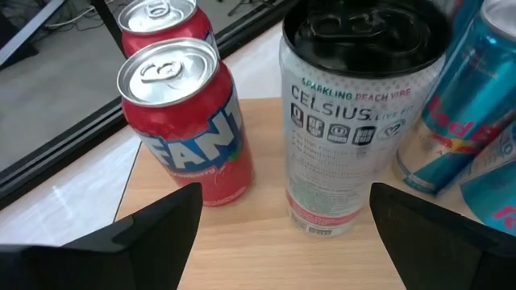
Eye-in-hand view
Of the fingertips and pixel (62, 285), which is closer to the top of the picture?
the fingertips
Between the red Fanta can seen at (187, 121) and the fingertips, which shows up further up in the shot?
the red Fanta can seen at (187, 121)
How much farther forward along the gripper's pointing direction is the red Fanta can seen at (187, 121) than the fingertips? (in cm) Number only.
3.1
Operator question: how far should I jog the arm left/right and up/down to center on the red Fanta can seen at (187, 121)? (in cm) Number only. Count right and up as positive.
(-4.7, +2.3)
